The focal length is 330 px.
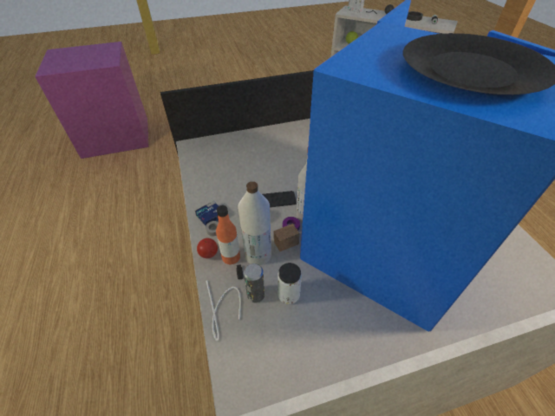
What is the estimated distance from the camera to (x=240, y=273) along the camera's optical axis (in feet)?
3.362

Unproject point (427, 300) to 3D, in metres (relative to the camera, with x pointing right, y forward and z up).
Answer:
(0.377, 0.829, -0.233)

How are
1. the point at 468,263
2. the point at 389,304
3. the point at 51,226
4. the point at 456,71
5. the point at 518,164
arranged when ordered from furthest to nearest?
the point at 51,226
the point at 389,304
the point at 468,263
the point at 456,71
the point at 518,164

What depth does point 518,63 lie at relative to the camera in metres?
0.614

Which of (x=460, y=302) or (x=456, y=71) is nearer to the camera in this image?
(x=456, y=71)

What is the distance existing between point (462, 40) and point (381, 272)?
56.0 centimetres

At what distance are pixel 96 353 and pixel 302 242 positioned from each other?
3.717 ft

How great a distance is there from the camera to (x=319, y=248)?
38.10 inches

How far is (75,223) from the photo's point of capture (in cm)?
198.9

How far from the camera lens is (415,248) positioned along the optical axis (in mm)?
743

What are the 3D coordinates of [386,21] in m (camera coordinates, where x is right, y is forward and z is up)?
(0.269, 0.814, 0.462)

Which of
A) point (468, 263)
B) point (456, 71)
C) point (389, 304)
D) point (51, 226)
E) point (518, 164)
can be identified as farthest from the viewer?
point (51, 226)

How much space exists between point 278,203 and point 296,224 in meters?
0.131

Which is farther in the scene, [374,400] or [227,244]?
[227,244]

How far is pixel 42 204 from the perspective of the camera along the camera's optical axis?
2.100 meters

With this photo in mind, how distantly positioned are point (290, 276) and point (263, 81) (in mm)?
928

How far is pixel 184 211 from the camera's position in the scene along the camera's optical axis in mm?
2045

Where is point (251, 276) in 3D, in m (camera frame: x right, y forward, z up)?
(-0.070, 0.877, -0.181)

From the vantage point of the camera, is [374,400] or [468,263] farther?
[468,263]

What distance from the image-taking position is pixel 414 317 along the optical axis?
90.5 cm

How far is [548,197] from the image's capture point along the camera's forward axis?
2.110 m

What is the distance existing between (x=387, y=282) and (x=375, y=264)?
0.066 metres

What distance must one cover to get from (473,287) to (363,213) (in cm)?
50.7
